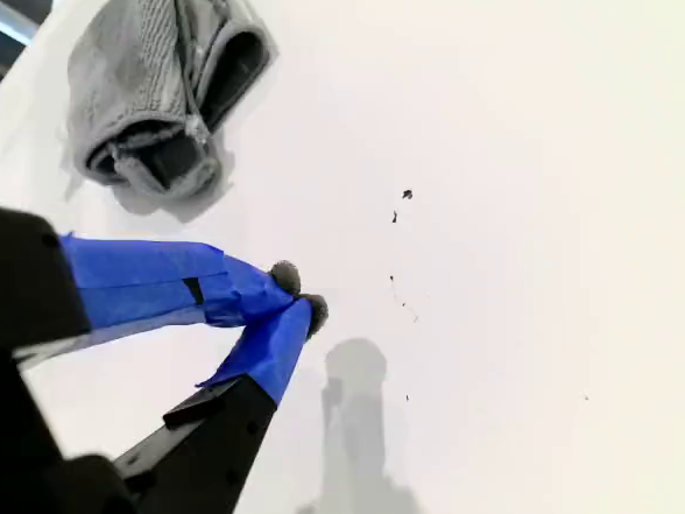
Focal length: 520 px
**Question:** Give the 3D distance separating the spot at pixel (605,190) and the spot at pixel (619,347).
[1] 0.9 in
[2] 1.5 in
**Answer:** 2

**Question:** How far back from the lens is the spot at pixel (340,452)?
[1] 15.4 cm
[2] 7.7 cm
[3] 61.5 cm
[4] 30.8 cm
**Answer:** 1

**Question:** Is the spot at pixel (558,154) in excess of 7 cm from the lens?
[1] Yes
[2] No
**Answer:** 1

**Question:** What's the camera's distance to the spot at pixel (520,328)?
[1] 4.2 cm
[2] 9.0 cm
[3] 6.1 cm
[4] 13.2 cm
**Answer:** 4

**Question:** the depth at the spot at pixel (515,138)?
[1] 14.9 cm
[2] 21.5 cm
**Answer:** 1

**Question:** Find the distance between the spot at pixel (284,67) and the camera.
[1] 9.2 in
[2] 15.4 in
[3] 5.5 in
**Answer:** 1

